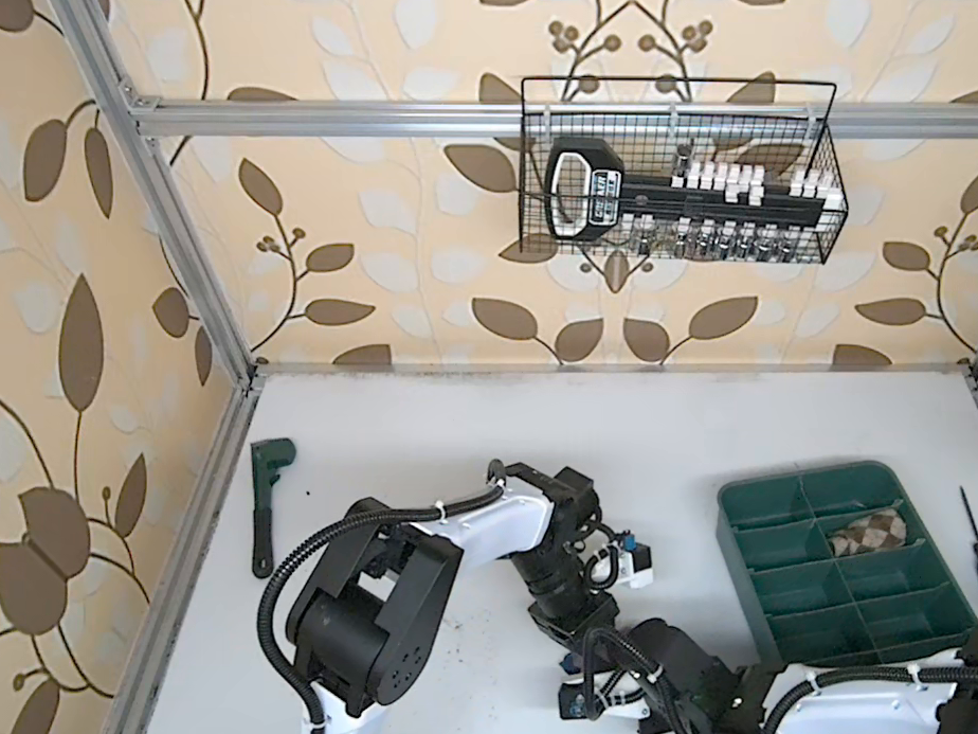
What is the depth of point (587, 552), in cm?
86.5
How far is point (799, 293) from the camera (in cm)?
115.1
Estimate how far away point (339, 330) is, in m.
1.212
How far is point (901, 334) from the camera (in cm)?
120.7
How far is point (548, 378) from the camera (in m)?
1.222
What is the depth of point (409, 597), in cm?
54.9
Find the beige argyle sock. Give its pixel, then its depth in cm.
(882, 529), 96.0 cm
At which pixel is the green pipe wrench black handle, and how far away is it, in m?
(267, 453), 1.107 m
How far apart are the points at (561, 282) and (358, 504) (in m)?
0.642
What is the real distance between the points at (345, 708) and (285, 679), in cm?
4.9
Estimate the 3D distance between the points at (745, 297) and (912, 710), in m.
0.778
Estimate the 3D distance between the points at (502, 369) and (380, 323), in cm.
19.9
